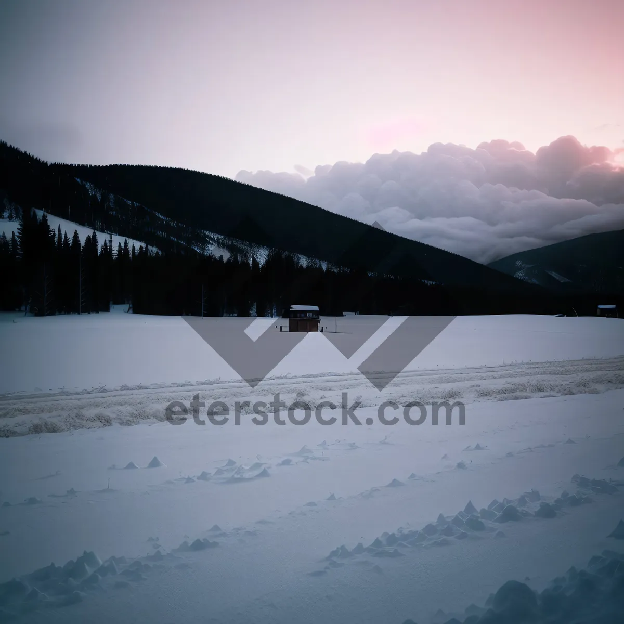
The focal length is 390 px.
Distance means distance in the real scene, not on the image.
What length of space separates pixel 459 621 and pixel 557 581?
4.08 feet

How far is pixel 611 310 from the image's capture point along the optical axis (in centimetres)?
6969

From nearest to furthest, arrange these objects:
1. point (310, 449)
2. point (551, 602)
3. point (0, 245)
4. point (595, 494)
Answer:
point (551, 602)
point (595, 494)
point (310, 449)
point (0, 245)

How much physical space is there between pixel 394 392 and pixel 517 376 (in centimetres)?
695

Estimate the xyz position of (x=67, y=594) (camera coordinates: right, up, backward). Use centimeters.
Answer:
(-250, -288, -400)

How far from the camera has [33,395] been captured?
44.2 feet

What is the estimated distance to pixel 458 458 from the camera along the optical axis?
7.75 metres

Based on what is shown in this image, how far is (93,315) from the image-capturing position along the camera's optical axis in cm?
5228

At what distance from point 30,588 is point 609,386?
18236 millimetres

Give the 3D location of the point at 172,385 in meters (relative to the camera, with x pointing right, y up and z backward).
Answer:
(-5.50, -2.89, -15.47)

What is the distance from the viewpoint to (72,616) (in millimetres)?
3740

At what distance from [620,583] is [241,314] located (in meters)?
62.2

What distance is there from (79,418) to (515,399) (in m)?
13.7

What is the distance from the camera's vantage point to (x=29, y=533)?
16.9 ft

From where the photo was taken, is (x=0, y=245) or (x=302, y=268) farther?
(x=302, y=268)

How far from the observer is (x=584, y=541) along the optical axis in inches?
186

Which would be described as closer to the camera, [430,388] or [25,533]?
[25,533]

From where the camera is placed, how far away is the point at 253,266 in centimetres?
7375

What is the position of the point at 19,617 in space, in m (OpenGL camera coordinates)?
(-2.80, -2.93, -3.75)

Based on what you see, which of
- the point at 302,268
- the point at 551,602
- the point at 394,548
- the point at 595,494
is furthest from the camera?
the point at 302,268

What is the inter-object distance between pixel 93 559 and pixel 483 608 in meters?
4.21

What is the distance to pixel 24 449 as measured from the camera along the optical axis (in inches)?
333

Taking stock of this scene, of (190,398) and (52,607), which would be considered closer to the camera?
(52,607)
